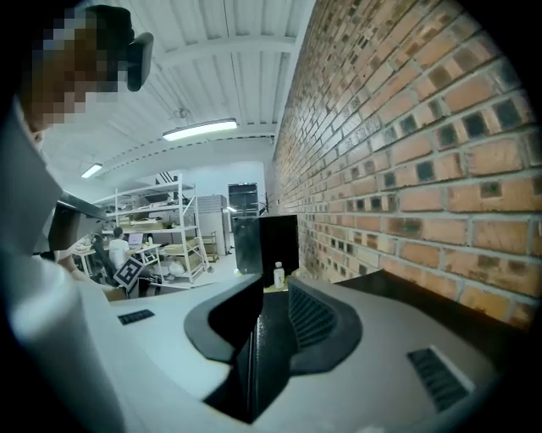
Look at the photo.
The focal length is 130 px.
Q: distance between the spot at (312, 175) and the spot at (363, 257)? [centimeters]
59.8 centimeters
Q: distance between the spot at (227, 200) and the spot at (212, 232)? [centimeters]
105.6 centimeters
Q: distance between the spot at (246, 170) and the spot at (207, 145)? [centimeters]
139.7 centimeters
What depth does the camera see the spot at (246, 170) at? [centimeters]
372.6 centimeters
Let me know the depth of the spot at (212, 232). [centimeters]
333.1 centimeters
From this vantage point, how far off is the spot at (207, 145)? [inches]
99.5 inches
